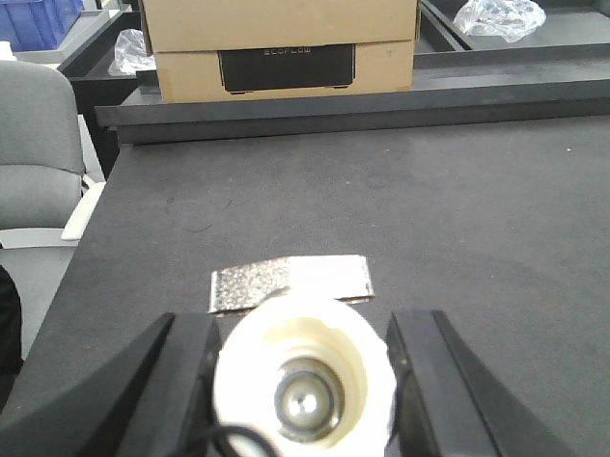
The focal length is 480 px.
(1) Compute the depth of the valve @ (257, 356) in camera coordinates.
A: 40.7cm
B: 20.4cm
C: 10.3cm
D: 5.2cm
Solution: C
(2) From the camera, how far is the grey chair @ (37, 142)?
A: 111.6cm
B: 67.3cm
C: 24.5cm
D: 40.6cm
Solution: A
(3) Who is nearer to the camera, the conveyor @ (460, 208) or the spot at pixel (576, 41)?
A: the spot at pixel (576, 41)
B: the conveyor @ (460, 208)
Solution: B
(4) Does the spot at pixel (154, 147) lie beyond 200cm of the camera?
A: No
B: Yes
Solution: A
(5) From the camera, how far is the spot at pixel (136, 248)?
A: 123.5cm
B: 222.1cm
C: 68.6cm
Solution: C
(6) Report the depth value at the spot at pixel (68, 124).
A: 58.9cm
B: 108.0cm
Solution: B
